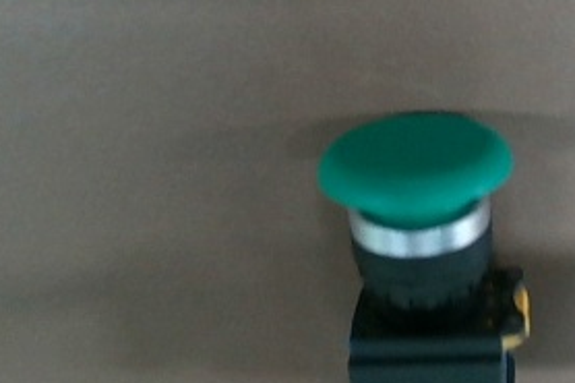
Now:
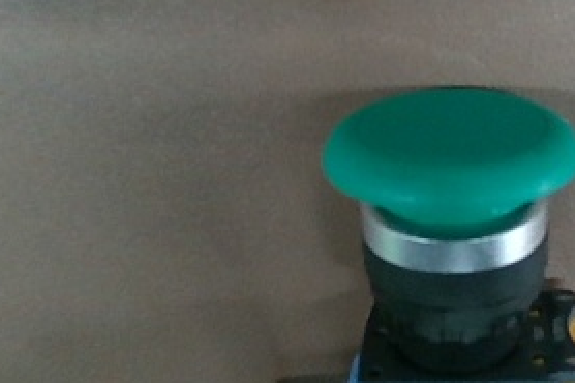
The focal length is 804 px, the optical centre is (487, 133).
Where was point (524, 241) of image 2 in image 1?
[471, 229]
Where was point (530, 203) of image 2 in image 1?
[475, 200]
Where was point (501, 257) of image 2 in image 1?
[454, 242]
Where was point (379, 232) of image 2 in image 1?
[360, 226]
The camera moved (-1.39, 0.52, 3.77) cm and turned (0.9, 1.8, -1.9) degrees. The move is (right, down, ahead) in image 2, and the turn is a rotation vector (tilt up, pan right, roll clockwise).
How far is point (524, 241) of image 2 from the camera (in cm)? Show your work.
In image 1: (471, 229)
Lens distortion: small
Without the rotation = (471, 229) rotated by (-0.9, -1.8, 1.9) degrees = (442, 241)
Disparity in x = 442 - 524 = -82 px
Pixels from centre = 442 - 487 = -45 px
Depth = (focal length * move right - pixels from centre * move ahead) / disparity = (804 * (-1.39) - (-45) * 3.77) / (-82) = (-1117.56 - (-169.65)) / (-82) = -947.91 / (-82) = 11.6 cm
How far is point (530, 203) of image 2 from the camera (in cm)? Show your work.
In image 1: (475, 200)
Lens distortion: small
Without the rotation = (475, 200) rotated by (-0.9, -1.8, 1.9) degrees = (447, 212)
Disparity in x = 447 - 530 = -83 px
Pixels from centre = 447 - 487 = -40 px
Depth = (focal length * move right - pixels from centre * move ahead) / disparity = (804 * (-1.39) - (-40) * 3.77) / (-83) = (-1117.56 - (-150.8)) / (-83) = -966.76 / (-83) = 11.6 cm
